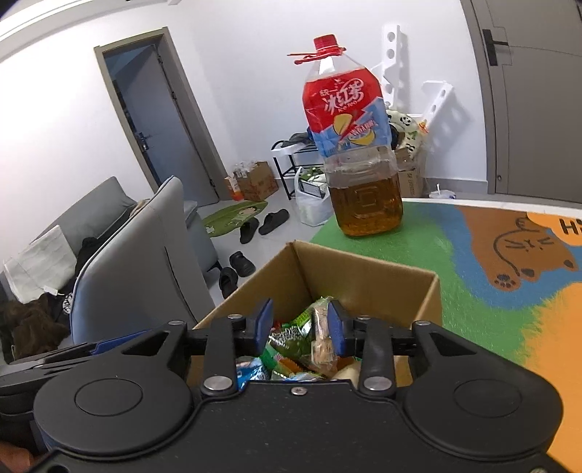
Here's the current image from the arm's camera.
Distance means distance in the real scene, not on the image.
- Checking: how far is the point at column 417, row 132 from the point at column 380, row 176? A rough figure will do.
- The distance is about 1.2 meters.
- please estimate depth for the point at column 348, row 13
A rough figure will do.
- 1.3 meters from the camera.
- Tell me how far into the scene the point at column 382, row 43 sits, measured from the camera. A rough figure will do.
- It's roughly 1.3 meters from the lens.
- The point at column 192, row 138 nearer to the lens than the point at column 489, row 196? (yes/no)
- no
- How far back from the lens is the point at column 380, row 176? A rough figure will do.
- The depth is 0.3 meters.
